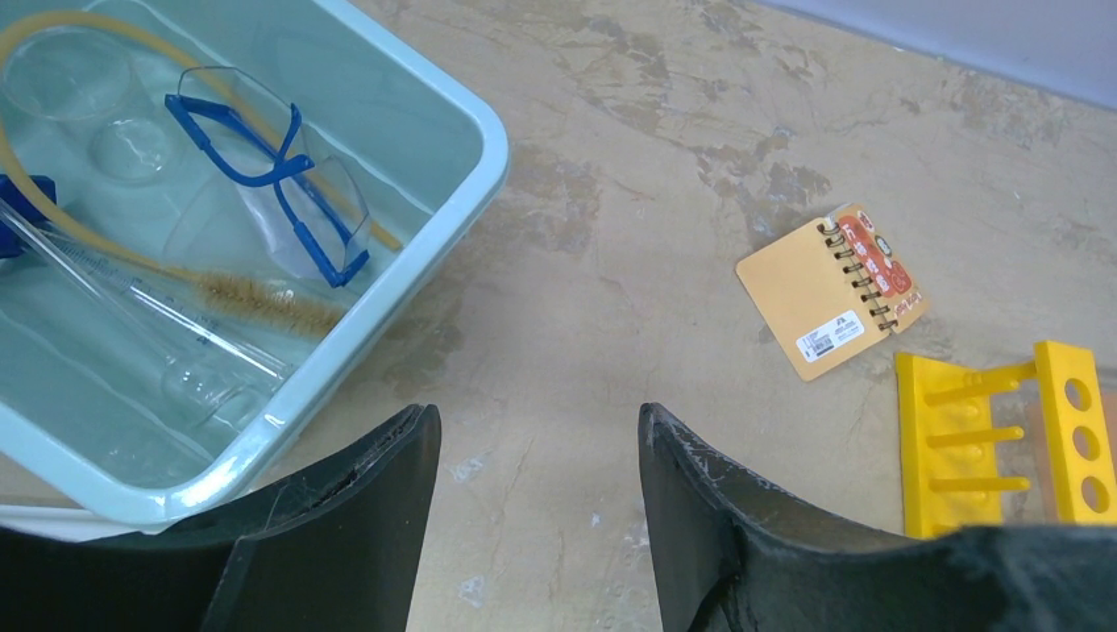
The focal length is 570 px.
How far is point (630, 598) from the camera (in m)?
0.351
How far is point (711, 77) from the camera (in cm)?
49.2
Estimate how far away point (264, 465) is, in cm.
20.0
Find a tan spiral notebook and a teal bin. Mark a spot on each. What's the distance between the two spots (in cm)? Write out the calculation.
Tan spiral notebook: pixel (831, 286), depth ≈ 43.0 cm
Teal bin: pixel (354, 108), depth ≈ 30.6 cm
Gap across the image ≈ 33.0 cm
Depth gap = 43.0 − 30.6 = 12.4 cm
Straight-line distance = √(gap across the image² + depth gap²) = √(33.0² + 12.4²) = 35.3 cm
